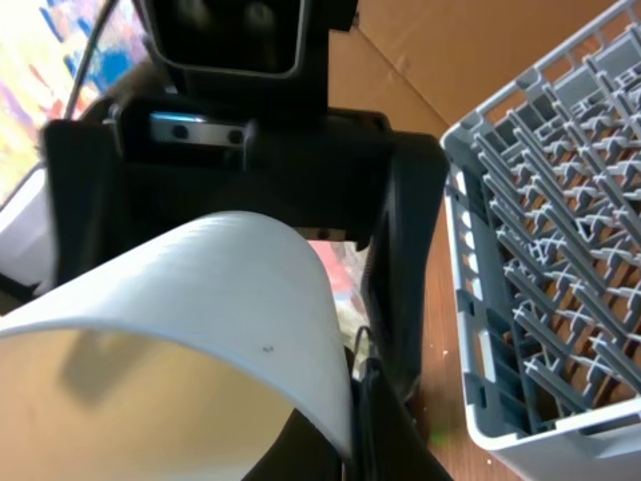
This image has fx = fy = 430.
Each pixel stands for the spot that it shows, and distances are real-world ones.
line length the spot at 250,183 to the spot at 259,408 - 8.1 centimetres
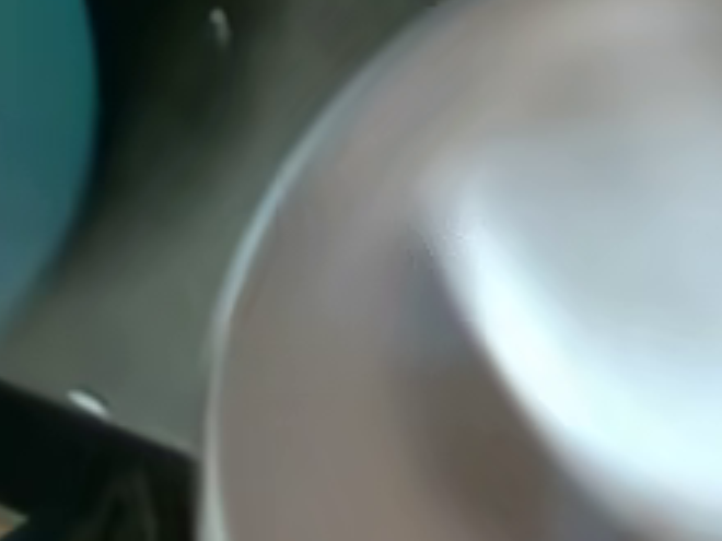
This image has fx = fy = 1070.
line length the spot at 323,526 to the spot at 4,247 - 5.1 centimetres
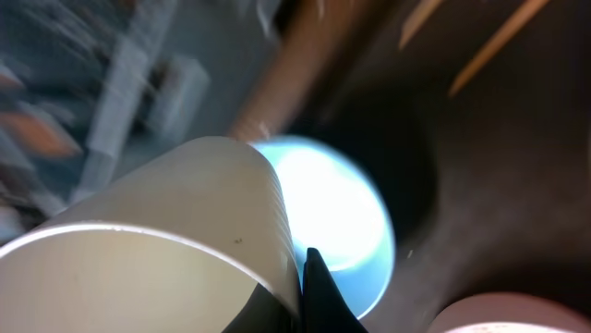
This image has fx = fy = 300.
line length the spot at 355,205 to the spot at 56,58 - 31.0 centimetres
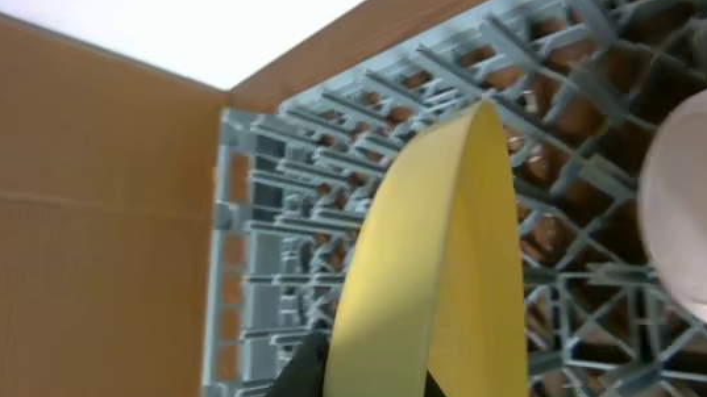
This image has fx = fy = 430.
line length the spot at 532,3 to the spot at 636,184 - 15.5 centimetres
